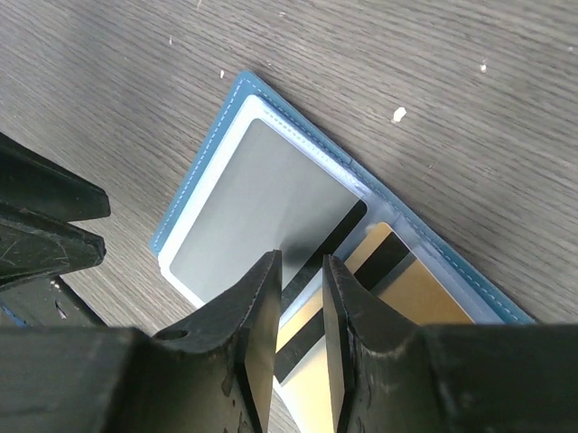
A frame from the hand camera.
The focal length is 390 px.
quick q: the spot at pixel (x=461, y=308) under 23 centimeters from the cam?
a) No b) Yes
b)
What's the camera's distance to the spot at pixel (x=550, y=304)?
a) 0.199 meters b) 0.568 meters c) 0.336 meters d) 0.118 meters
d)
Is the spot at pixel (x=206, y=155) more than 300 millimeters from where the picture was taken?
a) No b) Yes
a)
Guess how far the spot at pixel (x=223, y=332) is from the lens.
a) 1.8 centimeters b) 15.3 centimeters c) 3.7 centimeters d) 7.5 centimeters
d)
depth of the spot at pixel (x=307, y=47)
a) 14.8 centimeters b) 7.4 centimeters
a)
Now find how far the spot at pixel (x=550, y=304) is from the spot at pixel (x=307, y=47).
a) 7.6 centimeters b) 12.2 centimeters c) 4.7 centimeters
b)
